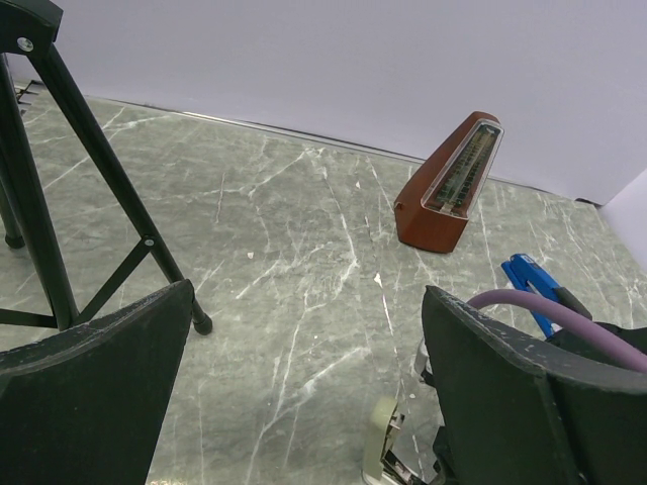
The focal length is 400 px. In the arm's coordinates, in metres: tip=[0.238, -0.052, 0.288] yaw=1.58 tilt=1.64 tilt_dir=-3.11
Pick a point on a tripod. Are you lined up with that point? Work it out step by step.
Tripod: at (30, 22)
Spot straight below the gripper: (215, 474)
Gap right in the picture ≈ -0.136 m
Gap up in the picture ≈ 0.096 m
Picture right, in the arm's axes = (cos(yaw), sin(yaw)) = (cos(1.58), sin(1.58)) = (-0.009, 1.000)
Picture up, in the arm's axes = (-sin(yaw), cos(yaw)) = (-1.000, -0.009)
Move = gap right * picture right + gap up * picture up = -0.136 * (-0.009, 1.000) + 0.096 * (-1.000, -0.009) = (-0.095, -0.137) m
New position = tip + move = (0.238, -0.052) + (-0.095, -0.137) = (0.143, -0.189) m
Distance to move = sqrt((-0.095)^2 + (-0.137)^2) = 0.167 m
Lined up (within 0.02 m)? 0.167 >= 0.02, so no
